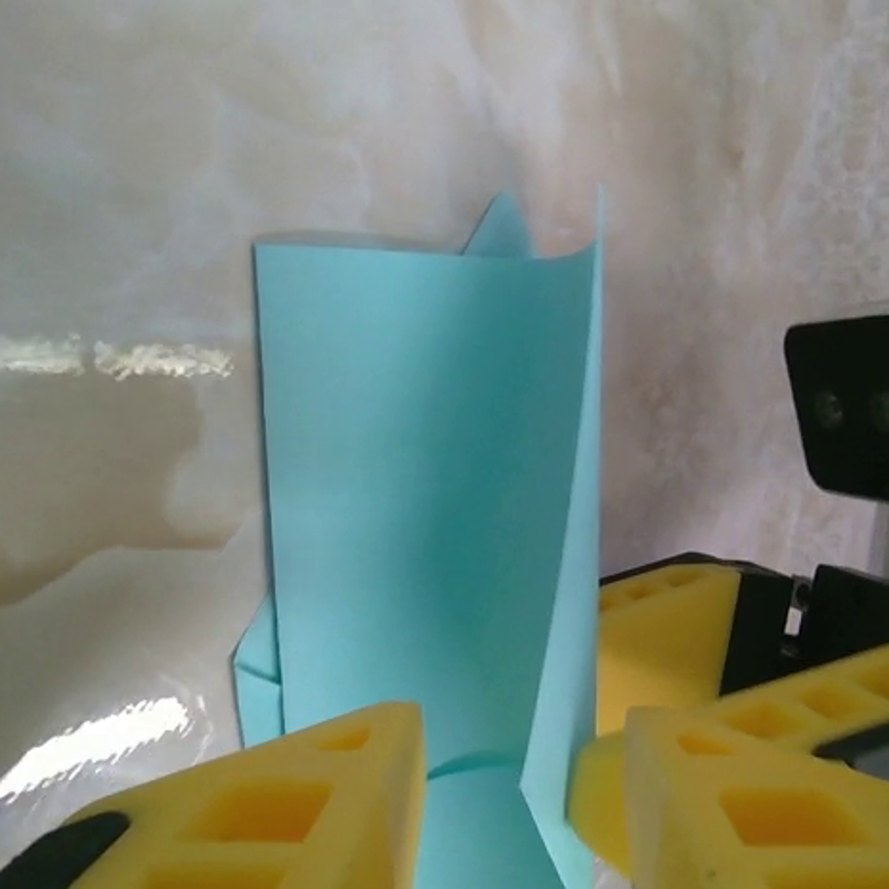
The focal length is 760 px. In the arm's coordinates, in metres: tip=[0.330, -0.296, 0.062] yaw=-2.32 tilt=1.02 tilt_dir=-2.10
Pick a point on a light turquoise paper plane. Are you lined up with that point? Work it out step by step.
Light turquoise paper plane: pixel (431, 381)
Spot straight below the gripper: (285, 643)
Offset right in the image: about 0.035 m
Offset up in the image: about 0.036 m
Image right, in the arm's axes = (cos(yaw), sin(yaw)) = (cos(-2.32), sin(-2.32)) = (-0.681, -0.732)
Image up, in the arm's axes = (-sin(yaw), cos(yaw)) = (0.732, -0.681)
Move = offset right * image right + offset up * image up = 0.035 * (-0.681, -0.732) + 0.036 * (0.732, -0.681) = (0.003, -0.050) m
Target = tip + move = (0.330, -0.296) + (0.003, -0.050) = (0.333, -0.346) m
Length of the move = sqrt(0.003^2 + (-0.050)^2) = 0.050 m
Lined up (within 0.02 m)? 0.050 >= 0.02, so no
